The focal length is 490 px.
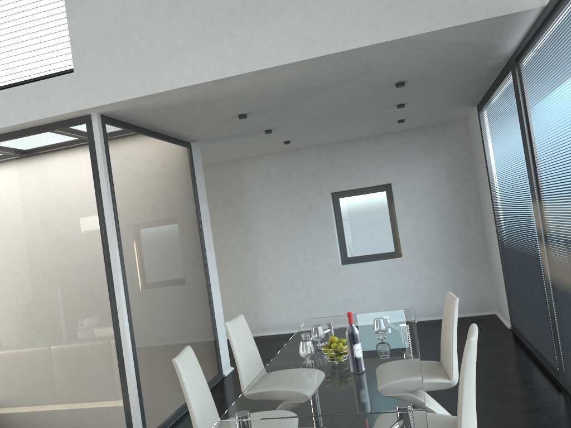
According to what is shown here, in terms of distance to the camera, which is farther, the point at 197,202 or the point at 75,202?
the point at 197,202

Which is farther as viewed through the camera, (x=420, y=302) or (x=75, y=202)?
(x=420, y=302)

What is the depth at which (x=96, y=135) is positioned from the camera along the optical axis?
395 cm

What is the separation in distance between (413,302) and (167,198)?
3.91 m

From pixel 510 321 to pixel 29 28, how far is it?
584 cm

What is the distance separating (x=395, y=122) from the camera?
247 inches

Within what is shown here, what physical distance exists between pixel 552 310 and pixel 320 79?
2610mm

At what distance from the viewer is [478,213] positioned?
22.3ft

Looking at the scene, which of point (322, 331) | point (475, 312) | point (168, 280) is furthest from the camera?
point (475, 312)

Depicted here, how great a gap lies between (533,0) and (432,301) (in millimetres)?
4695

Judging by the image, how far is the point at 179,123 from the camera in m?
4.71

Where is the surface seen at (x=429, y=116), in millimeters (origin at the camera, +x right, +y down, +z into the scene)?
(1806, -1224, 6219)

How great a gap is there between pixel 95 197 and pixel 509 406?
11.8 feet

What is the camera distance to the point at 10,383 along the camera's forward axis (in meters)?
4.16

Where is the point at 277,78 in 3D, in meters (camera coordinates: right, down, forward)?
(-0.06, -1.02, 3.74)

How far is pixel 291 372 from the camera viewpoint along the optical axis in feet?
9.43

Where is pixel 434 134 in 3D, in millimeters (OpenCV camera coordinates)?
(2087, -1116, 6944)

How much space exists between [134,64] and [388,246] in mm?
4751

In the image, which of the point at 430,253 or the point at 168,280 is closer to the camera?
the point at 168,280

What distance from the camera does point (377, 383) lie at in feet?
8.12

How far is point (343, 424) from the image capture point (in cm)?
204

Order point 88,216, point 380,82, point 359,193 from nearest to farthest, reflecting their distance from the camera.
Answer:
1. point 88,216
2. point 380,82
3. point 359,193

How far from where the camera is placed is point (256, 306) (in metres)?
7.57
